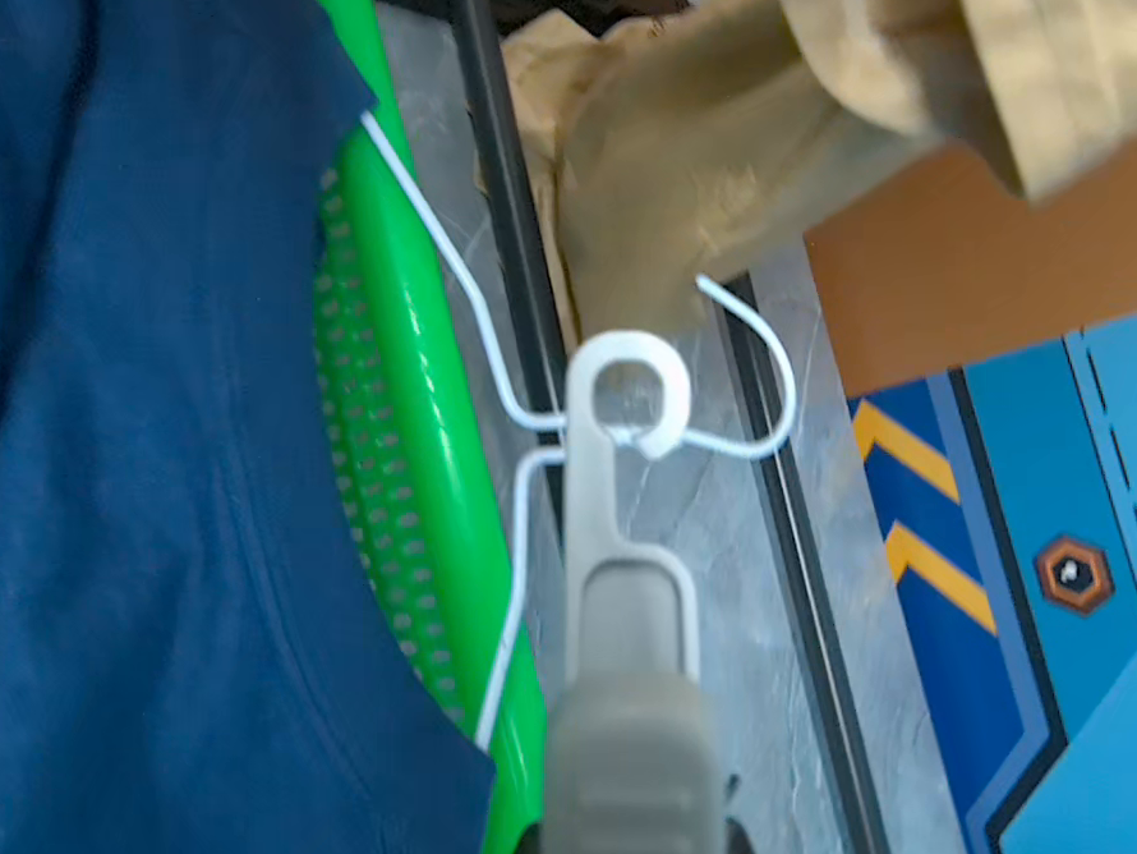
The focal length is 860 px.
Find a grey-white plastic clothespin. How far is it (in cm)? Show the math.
Location: (638, 797)
Endpoints: (547, 746), (716, 746)
Size in pixels = 716 - 547 = 169 px
Physical size ≈ 1.2 cm
Depth = focal length * physical size / size in pixels = 860 * 1.2 / 169 = 6.1 cm
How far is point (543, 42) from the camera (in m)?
0.43
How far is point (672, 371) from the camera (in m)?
0.09
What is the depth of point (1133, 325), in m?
0.50
